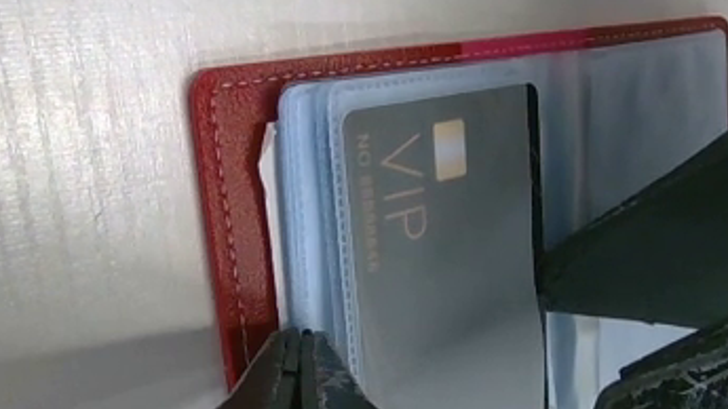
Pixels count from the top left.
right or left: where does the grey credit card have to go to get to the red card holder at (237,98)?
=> Left
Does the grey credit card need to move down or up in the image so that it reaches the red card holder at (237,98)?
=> Up
